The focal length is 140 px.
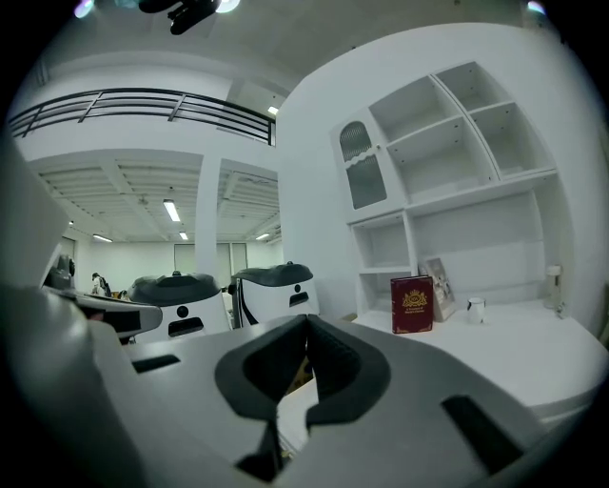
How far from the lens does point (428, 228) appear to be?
651 millimetres

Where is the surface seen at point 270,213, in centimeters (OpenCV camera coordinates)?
(-110.9, -84.3, 407.1)

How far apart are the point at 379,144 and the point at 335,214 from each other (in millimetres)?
632

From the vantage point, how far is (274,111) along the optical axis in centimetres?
223.0

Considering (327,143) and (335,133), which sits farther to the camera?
(327,143)

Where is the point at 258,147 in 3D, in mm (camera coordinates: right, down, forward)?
(-722, -1369, 1777)

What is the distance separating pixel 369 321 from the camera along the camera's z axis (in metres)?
0.637

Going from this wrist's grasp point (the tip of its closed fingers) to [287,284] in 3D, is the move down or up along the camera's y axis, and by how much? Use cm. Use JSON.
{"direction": "down", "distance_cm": 21.8}

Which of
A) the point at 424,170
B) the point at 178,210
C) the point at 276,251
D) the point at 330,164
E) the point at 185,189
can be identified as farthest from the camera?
the point at 276,251

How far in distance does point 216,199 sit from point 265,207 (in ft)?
7.364

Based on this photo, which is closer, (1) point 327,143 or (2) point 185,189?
(1) point 327,143

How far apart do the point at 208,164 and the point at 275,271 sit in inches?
58.20

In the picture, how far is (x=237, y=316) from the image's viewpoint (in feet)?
3.183

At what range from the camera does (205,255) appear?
123.1 centimetres

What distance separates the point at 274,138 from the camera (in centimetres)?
214.7

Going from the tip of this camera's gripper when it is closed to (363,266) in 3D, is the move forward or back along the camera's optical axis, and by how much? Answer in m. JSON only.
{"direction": "forward", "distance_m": 0.665}

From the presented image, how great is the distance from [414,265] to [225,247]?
5463 millimetres

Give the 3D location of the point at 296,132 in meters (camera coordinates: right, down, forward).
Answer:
(-0.157, -1.408, 1.559)

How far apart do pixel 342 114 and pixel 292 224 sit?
121.3 cm

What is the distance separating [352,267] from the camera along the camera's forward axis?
104.1 cm

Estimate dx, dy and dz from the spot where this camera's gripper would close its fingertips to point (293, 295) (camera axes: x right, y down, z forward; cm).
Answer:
(-9.4, 30.0, 81.3)

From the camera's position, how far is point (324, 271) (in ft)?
4.172

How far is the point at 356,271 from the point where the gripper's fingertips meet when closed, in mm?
687

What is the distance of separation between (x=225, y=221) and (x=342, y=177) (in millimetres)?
4327

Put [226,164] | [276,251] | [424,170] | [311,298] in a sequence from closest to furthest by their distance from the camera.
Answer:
1. [424,170]
2. [311,298]
3. [226,164]
4. [276,251]

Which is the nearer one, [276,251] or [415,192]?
[415,192]

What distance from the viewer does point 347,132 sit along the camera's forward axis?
71.9 cm
